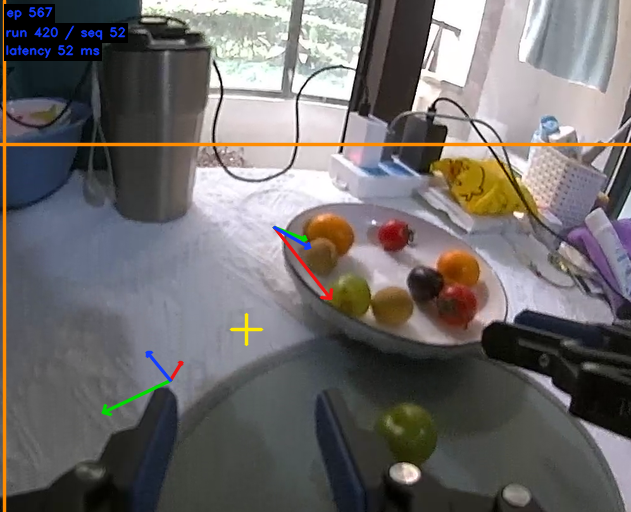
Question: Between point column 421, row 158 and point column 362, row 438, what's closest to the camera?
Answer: point column 362, row 438

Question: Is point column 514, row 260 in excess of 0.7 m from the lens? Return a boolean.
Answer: False

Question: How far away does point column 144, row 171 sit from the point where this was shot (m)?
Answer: 0.279

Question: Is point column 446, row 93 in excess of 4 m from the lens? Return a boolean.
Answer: False

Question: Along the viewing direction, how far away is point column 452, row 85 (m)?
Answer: 1.979

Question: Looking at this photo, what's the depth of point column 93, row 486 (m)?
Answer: 0.059

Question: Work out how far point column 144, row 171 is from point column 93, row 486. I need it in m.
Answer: 0.264

